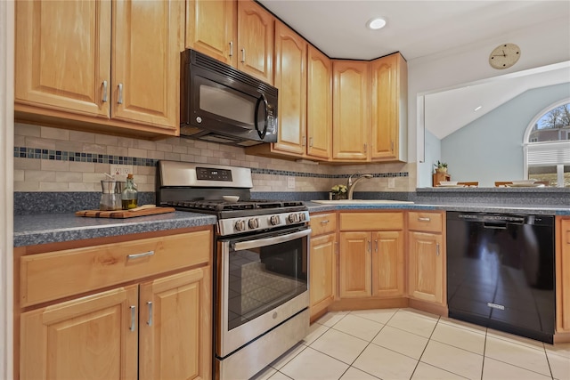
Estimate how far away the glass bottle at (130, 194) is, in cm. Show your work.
Opposite edges: (129, 173), (129, 209)
Actual size ≈ 17.9 cm
Size in the image = 209 - 173 = 36 px
Focal length ≈ 280 px
Distance from the camera = focal length · actual size / size in the image = 280 · 17.9 / 36 = 139.2 cm
